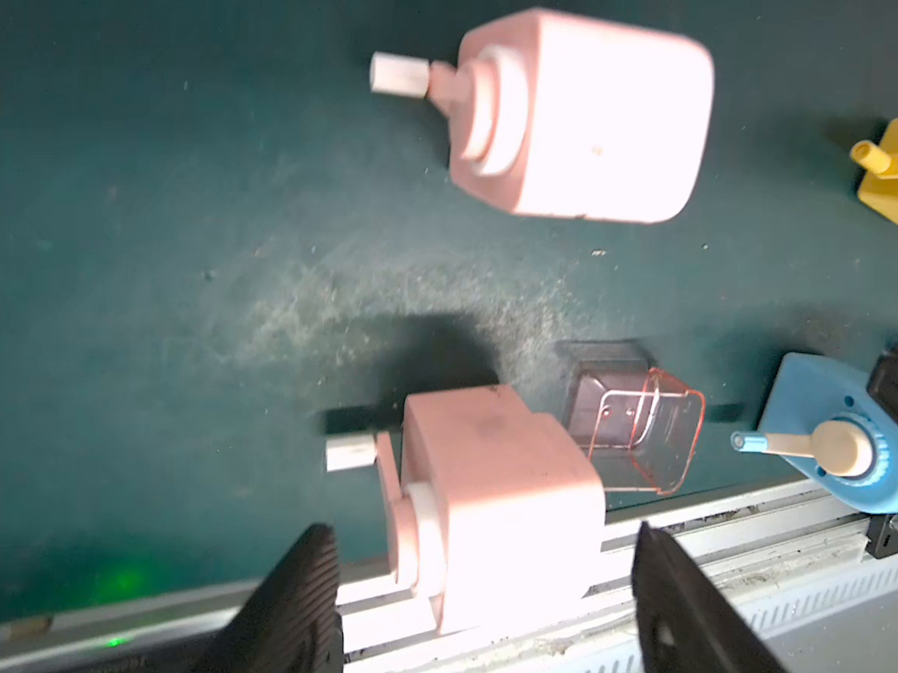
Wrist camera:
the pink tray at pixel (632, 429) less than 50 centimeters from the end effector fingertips Yep
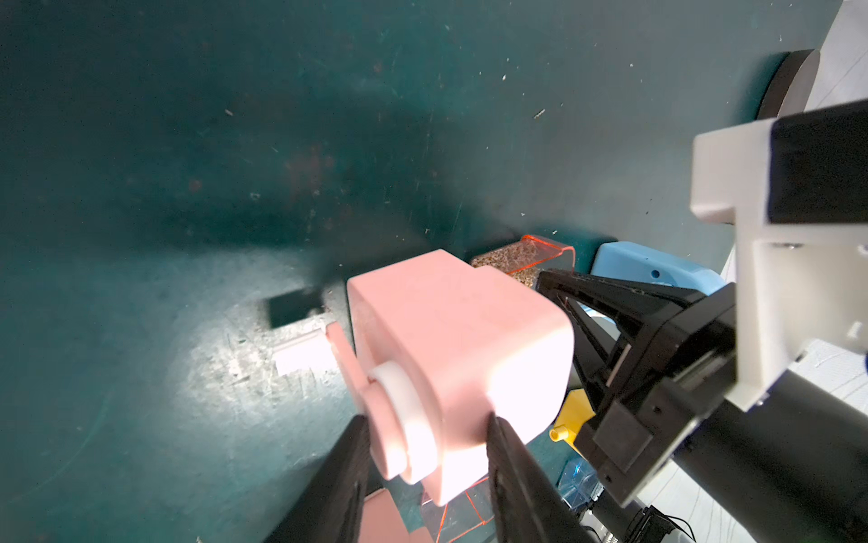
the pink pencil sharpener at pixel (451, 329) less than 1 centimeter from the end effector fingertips Nope
